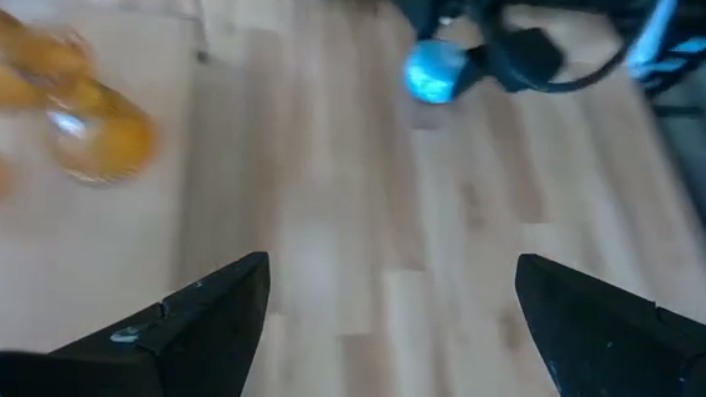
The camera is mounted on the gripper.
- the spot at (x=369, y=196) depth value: 0.370 metres
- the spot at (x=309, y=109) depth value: 0.395 metres
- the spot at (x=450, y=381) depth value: 0.317 metres
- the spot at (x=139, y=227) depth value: 0.274 metres
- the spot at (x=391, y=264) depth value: 0.348 metres
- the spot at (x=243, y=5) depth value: 0.430 metres
